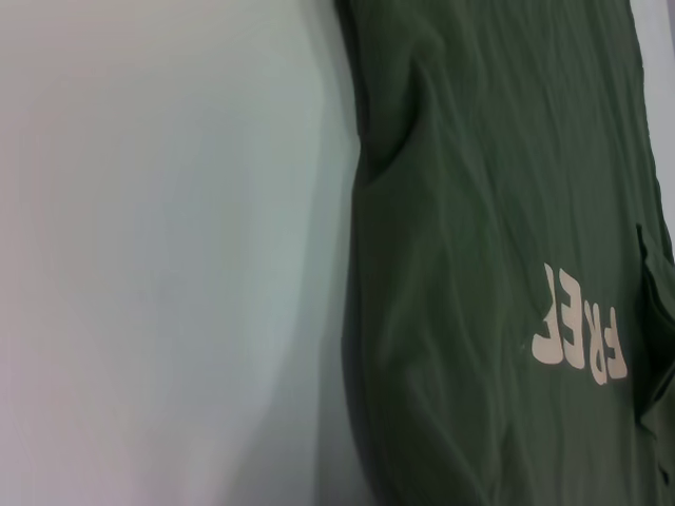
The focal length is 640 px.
> how far is it the point at column 191, row 481 to the point at column 206, row 391
[cm] Reply in plain English.
The vector from the point at column 191, row 481 to the point at column 206, row 391 has a length of 2.0 cm.
> Which is at a greater distance from the camera, the point at column 206, row 391 or the point at column 323, row 283? Reply in plain English.
Out of the point at column 206, row 391 and the point at column 323, row 283, the one further from the camera is the point at column 323, row 283.
> Distance between the point at column 334, row 325 and the point at column 323, row 283 please
[cm] Reply in plain English.
As the crow flies, the point at column 334, row 325 to the point at column 323, row 283 is 1.3 cm.
> How much is the distance from the point at column 151, row 203 to the point at column 194, row 380 in cm? Reply in plain English.
The vector from the point at column 151, row 203 to the point at column 194, row 380 has a length of 4.2 cm.
> Tell me the distance from the viewpoint to the point at column 334, row 325. [cm] Reply in plain English.
Along the camera's viewing axis, the point at column 334, row 325 is 19.4 cm out.
> What's the range from the camera to the point at column 191, row 481 in cm? Reply in plain English.
In camera coordinates, the point at column 191, row 481 has a depth of 14.4 cm.
> Can you tell how far the point at column 151, row 203 is from the camera in cm? Reply in plain English.
From where the picture was taken, the point at column 151, row 203 is about 14.8 cm away.
